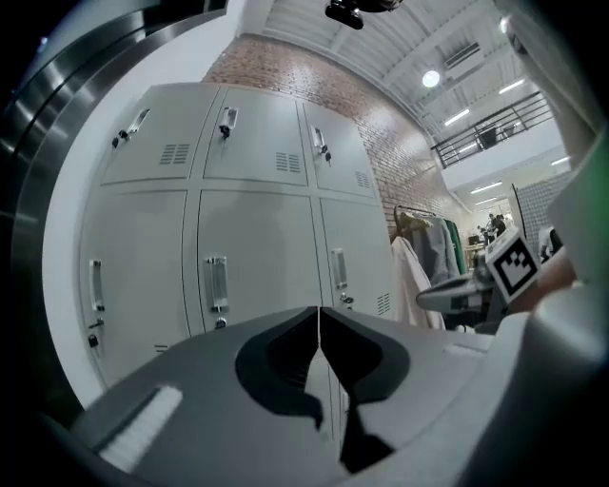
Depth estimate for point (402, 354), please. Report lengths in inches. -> 1.9 in
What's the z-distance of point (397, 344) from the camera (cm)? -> 5.4 cm
